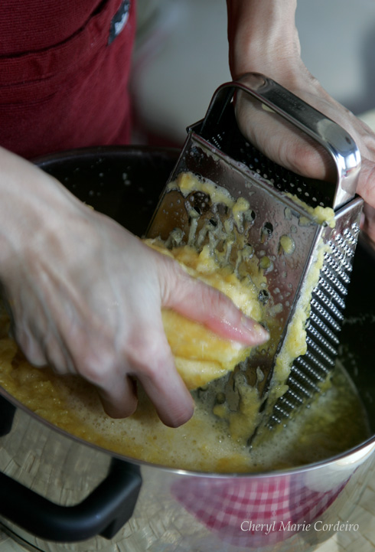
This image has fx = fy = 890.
Question: how big is the grater handle near [299, 120] lengthwise
Answer: 9.5 centimeters

